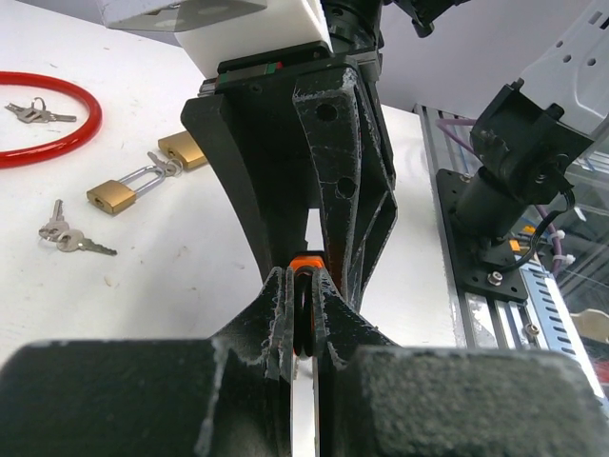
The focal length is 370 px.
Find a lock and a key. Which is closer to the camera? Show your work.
Lock: at (112, 195), depth ≈ 31.6 cm
Key: at (72, 240), depth ≈ 28.6 cm
Depths: 28.6 < 31.6
Closer: key
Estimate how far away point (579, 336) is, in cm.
34.3
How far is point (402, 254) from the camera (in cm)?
36.3
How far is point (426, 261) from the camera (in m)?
0.364
